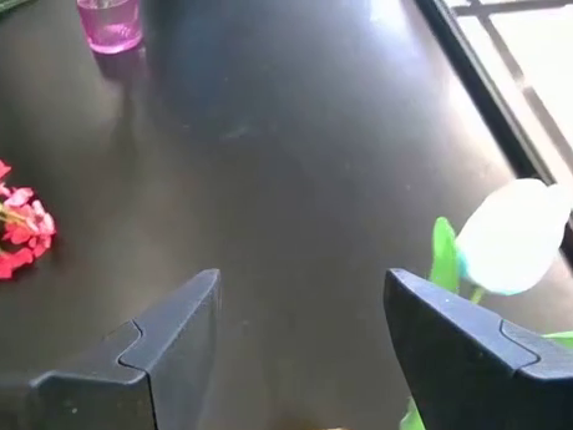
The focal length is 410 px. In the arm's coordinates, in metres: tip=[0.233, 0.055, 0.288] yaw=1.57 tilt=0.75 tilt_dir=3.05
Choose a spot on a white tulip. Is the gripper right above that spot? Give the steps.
White tulip: at (513, 231)
Going straight down, the gripper lands at: (258, 361)
Gap right in the image ≈ 0.082 m
Gap up in the image ≈ 0.030 m
Image right, in the arm's axes = (cos(yaw), sin(yaw)) = (cos(1.57), sin(1.57)) = (0.001, 1.000)
Image up, in the arm's axes = (-sin(yaw), cos(yaw)) = (-1.000, 0.001)
Move = gap right × image right + gap up × image up = 0.082 × (0.001, 1.000) + 0.030 × (-1.000, 0.001) = (-0.030, 0.082) m
Goal = tip + move = (0.233, 0.055) + (-0.030, 0.082) = (0.203, 0.137) m
Distance to move = √((-0.030)² + 0.082²) = 0.087 m
Lined up (within 0.02 m)? 0.087 ≥ 0.02, so no
